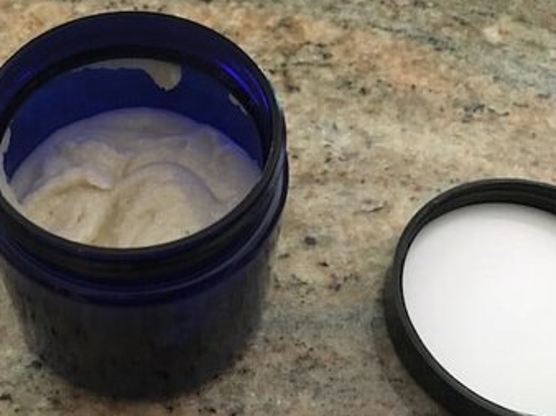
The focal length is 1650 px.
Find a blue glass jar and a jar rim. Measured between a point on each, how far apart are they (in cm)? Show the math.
Blue glass jar: pixel (137, 285), depth ≈ 34.7 cm
Jar rim: pixel (127, 252), depth ≈ 33.8 cm
Difference in the image plane ≈ 0.7 cm
Depth difference = 34.7 − 33.8 = 0.9 cm
Straight-line distance = √(difference in the image plane² + depth difference²) = √(0.7² + 0.9²) = 1.1 cm
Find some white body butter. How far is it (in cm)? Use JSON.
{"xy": [130, 178], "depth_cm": 38.3}
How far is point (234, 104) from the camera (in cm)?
37.5
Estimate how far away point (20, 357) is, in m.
0.399
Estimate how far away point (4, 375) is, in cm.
39.6
